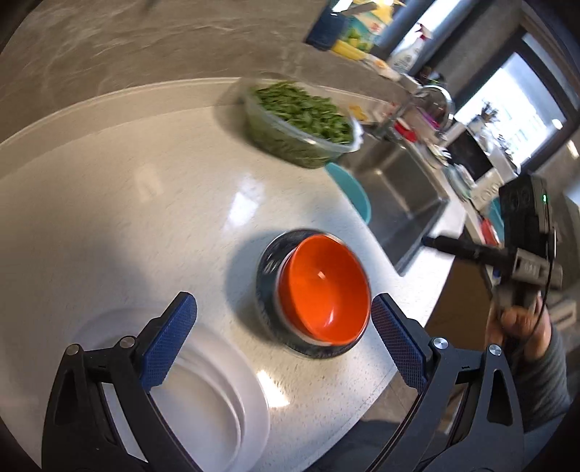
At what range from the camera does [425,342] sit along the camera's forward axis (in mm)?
63

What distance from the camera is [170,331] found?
76 millimetres

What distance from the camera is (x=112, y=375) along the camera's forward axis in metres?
0.042

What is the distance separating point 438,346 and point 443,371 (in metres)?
0.014

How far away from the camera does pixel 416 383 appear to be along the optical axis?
0.184 feet

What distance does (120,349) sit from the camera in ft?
0.178

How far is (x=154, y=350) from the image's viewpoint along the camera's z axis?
0.062 meters

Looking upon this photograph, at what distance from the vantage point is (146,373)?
0.054 meters

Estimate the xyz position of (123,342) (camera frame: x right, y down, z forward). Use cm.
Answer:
(-5.6, 3.7, 5.8)

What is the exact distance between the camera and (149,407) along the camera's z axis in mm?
35

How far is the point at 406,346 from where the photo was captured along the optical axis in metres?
0.069

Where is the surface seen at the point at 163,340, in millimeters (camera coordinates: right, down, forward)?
(-44, 38, 69)

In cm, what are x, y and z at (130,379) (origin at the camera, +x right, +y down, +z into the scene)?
(-4.3, 4.0, 4.2)

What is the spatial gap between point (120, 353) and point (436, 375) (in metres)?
0.101
